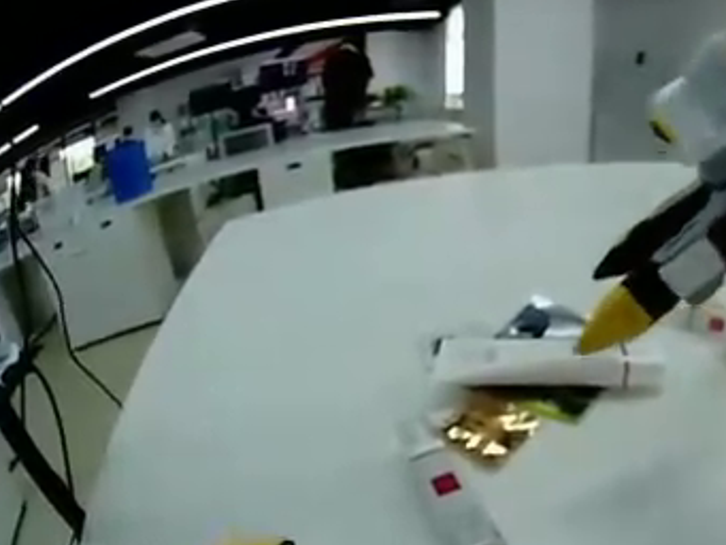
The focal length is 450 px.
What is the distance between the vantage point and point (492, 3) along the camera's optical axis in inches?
92.68

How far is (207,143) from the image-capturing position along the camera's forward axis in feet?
17.250

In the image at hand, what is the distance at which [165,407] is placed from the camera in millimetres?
425

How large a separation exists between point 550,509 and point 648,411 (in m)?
0.123

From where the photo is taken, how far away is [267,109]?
4858 millimetres

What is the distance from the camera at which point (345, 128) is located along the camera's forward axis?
3.667m

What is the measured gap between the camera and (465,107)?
3.038 m

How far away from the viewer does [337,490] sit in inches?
11.21

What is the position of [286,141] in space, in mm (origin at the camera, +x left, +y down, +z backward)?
(635, -991, -3337)

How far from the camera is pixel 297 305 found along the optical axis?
0.573 metres

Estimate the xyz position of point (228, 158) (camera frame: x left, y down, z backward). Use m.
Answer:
(1.012, -0.824, -3.105)

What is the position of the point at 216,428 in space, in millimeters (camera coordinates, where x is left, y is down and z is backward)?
(141, 129, -378)

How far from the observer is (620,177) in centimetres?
99.6

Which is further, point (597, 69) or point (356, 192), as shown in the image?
point (597, 69)

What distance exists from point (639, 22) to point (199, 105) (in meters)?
4.743

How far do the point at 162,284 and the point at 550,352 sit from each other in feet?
8.575

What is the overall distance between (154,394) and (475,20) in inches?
115.81

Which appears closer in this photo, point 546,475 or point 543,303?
point 546,475

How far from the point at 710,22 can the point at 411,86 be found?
3.921 m

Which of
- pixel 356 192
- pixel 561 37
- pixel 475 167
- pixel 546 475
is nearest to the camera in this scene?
pixel 546 475

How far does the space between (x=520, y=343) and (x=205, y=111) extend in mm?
5651

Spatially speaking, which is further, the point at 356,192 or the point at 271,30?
the point at 271,30

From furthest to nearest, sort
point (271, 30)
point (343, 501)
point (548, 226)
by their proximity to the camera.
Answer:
point (271, 30), point (548, 226), point (343, 501)
